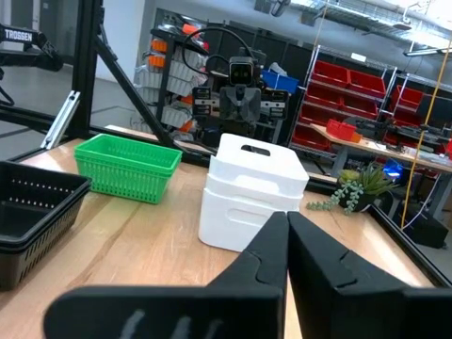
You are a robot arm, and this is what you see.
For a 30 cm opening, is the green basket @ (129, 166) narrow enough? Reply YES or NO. YES
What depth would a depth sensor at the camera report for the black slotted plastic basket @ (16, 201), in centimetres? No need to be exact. 37
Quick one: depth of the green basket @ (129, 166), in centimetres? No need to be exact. 46
